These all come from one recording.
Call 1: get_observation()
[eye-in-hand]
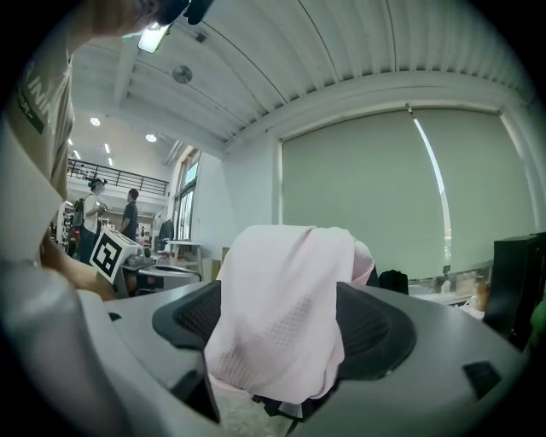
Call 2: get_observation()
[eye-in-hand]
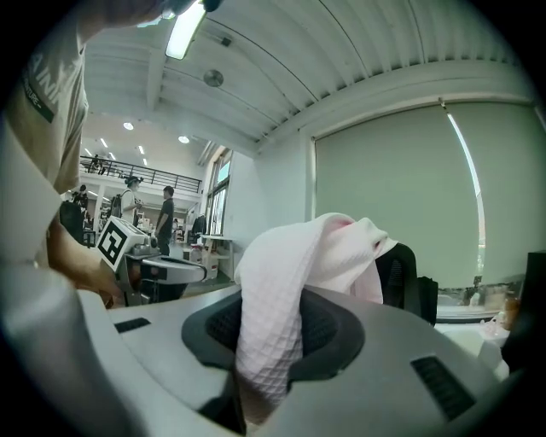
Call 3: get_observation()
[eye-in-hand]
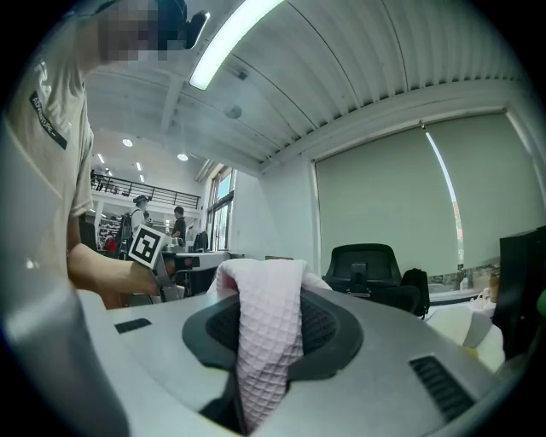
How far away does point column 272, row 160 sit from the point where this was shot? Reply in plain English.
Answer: It's about 2.41 m away.
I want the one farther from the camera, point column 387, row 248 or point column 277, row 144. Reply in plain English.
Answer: Point column 277, row 144.
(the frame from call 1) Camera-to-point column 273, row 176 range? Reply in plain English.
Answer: That's 1.55 m.
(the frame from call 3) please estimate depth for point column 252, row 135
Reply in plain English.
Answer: 1.94 m, roughly.
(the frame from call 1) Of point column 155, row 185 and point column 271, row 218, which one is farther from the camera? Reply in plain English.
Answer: Point column 155, row 185 is the farther one.
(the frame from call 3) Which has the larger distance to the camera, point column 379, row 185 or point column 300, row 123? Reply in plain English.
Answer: I think point column 300, row 123.
